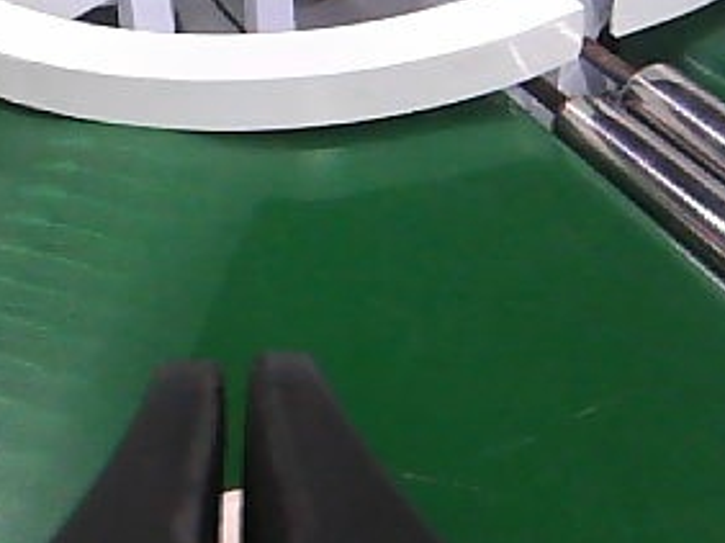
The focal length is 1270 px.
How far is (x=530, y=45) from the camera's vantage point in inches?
24.72

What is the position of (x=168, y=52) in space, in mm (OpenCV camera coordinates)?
(-94, -107, 611)

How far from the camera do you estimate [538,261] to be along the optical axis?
55.6 centimetres

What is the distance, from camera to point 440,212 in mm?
580

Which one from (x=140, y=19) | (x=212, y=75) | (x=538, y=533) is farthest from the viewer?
(x=140, y=19)

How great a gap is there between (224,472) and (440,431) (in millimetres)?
396

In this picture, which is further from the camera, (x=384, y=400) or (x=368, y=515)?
(x=384, y=400)

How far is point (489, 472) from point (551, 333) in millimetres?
74

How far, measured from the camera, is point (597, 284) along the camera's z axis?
0.55 metres

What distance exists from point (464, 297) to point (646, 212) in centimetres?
10.7

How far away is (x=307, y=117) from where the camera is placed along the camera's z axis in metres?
0.61

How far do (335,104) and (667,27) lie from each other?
19.8cm

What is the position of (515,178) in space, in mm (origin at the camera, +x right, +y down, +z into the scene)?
(70, -43, 595)

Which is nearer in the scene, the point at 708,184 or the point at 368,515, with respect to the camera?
the point at 368,515

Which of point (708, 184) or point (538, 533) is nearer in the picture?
point (538, 533)

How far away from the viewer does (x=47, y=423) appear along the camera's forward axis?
0.49 meters

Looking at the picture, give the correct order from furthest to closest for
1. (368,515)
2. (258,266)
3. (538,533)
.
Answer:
1. (258,266)
2. (538,533)
3. (368,515)

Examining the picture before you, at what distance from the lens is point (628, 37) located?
2.244 feet

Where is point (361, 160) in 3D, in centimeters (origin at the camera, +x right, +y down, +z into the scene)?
(0.0, -5.2, 60.5)

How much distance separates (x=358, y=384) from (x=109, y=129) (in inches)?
8.09

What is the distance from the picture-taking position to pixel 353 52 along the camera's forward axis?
607 mm

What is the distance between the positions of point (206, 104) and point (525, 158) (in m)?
0.15

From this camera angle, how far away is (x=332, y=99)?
2.000ft
